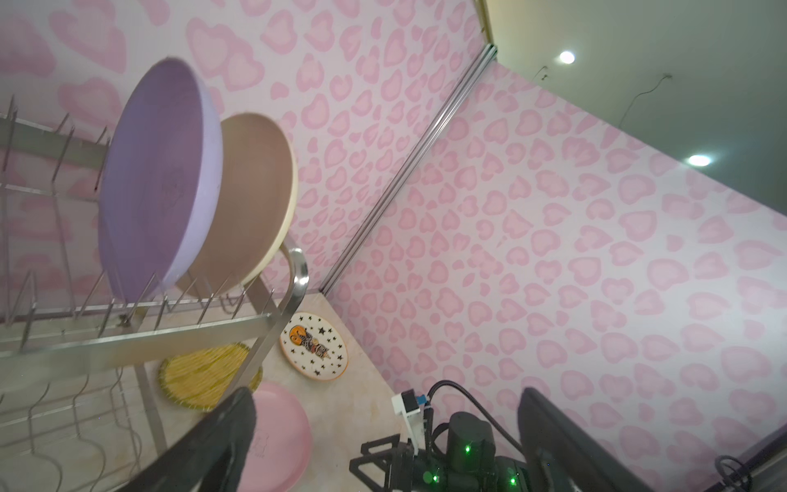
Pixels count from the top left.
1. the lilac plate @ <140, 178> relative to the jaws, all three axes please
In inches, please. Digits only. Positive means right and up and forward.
-9.3, 0.9, 8.0
